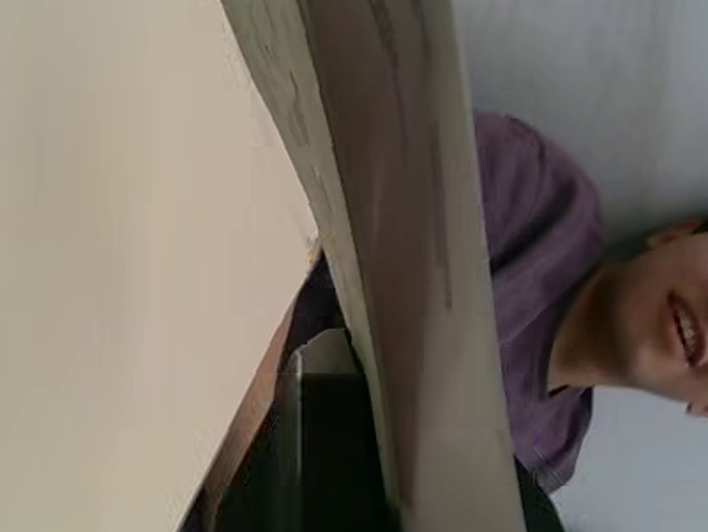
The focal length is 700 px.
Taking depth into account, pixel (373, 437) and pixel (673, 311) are 67.3 centimetres apart.
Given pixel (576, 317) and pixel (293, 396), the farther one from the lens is pixel (576, 317).
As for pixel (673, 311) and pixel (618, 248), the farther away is pixel (618, 248).
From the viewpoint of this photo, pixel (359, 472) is 6.3 centimetres away.
